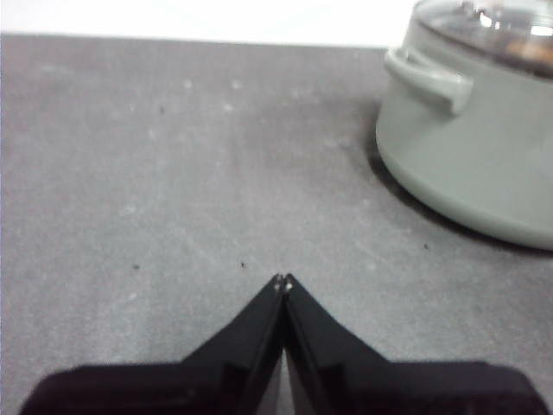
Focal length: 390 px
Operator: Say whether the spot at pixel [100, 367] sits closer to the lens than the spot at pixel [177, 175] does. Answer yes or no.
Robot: Yes.
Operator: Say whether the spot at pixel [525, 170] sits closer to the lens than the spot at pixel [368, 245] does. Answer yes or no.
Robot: Yes.
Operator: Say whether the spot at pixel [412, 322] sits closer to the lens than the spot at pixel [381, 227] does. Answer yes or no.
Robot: Yes.
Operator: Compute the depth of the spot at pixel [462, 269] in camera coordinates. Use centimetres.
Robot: The distance between the lens and the spot at pixel [462, 269] is 29.6 cm.
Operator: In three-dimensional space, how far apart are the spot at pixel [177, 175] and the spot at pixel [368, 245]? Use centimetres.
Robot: Measured point to point, the spot at pixel [177, 175] and the spot at pixel [368, 245] are 18.2 cm apart.
